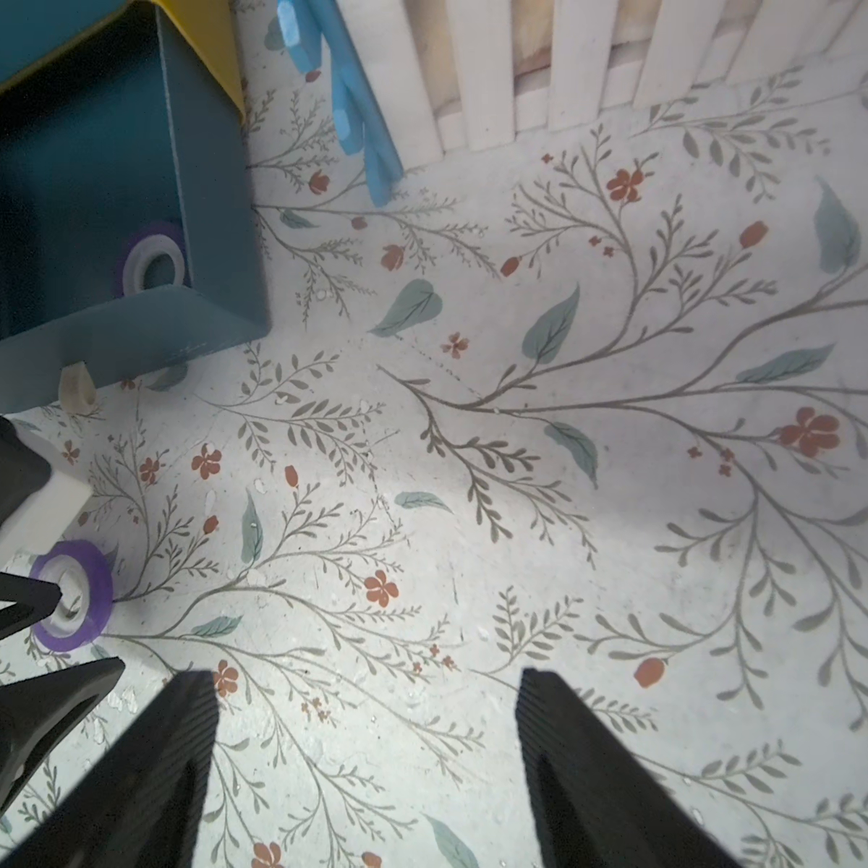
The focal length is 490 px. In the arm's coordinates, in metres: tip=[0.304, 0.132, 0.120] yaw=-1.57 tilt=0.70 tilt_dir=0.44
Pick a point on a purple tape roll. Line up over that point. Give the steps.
Purple tape roll: at (74, 565)
Where the gripper would land: (458, 601)
Gap right in the picture ≈ -0.200 m
Gap up in the picture ≈ 0.004 m
Picture right, in the arm's axes = (cos(yaw), sin(yaw)) = (cos(-1.57), sin(-1.57)) = (0.001, -1.000)
Picture up, in the arm's axes = (-sin(yaw), cos(yaw)) = (1.000, 0.001)
Move = gap right * picture right + gap up * picture up = -0.200 * (0.001, -1.000) + 0.004 * (1.000, 0.001) = (0.004, 0.200) m
Goal = tip + move = (0.304, 0.132) + (0.004, 0.200) = (0.308, 0.332) m
Length of the move = sqrt(0.004^2 + 0.200^2) = 0.200 m
Lined up before moving (within 0.02 m)? 0.200 >= 0.02, so no
